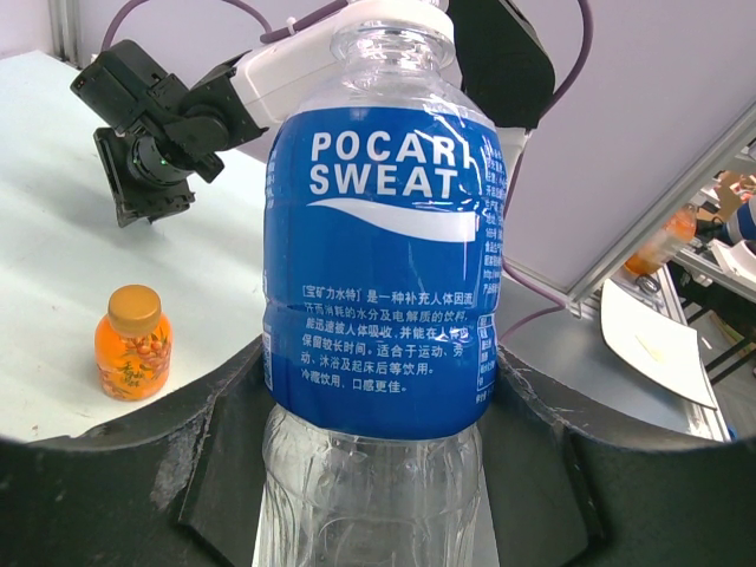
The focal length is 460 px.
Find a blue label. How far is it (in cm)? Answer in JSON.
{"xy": [384, 212], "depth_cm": 9.4}
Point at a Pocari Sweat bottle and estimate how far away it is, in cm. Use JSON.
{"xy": [386, 177], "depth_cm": 9.3}
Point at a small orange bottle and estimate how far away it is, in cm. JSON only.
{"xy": [135, 336], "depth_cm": 38.7}
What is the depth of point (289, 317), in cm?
10.4
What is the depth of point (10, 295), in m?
0.469
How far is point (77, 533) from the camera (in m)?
0.053
